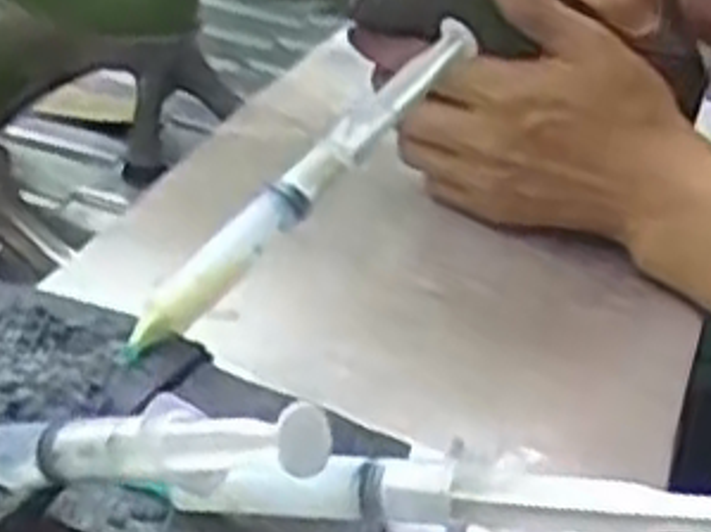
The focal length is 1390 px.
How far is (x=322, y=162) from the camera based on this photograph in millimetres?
469

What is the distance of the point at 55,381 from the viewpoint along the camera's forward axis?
43.1 cm

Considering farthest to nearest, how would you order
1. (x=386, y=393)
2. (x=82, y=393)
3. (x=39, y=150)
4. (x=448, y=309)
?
(x=39, y=150), (x=448, y=309), (x=386, y=393), (x=82, y=393)

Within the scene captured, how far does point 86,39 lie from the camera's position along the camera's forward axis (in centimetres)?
72.6

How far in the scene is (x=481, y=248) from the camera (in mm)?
659

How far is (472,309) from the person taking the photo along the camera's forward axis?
1.936 ft

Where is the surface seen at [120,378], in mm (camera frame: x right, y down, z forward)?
(-74, 35, 433)

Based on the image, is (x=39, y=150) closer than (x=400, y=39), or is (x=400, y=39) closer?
(x=400, y=39)

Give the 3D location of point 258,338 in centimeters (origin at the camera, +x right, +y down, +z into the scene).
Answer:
(-3.8, 2.8, 53.7)

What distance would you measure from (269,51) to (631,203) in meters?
0.46

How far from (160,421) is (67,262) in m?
0.31

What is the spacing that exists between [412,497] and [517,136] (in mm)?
287

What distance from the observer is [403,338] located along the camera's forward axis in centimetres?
56.3

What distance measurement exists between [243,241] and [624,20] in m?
0.27

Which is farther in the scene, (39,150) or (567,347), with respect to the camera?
(39,150)

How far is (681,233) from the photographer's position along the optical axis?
60.4 centimetres

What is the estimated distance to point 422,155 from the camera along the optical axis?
2.174 feet

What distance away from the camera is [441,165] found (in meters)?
0.66

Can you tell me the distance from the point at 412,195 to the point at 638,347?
154 millimetres

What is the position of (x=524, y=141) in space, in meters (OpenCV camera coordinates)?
(0.075, -0.055, 0.621)

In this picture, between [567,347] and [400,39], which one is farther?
[400,39]

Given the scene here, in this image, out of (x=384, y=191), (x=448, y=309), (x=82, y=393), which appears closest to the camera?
(x=82, y=393)

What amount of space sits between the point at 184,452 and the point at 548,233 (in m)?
0.37
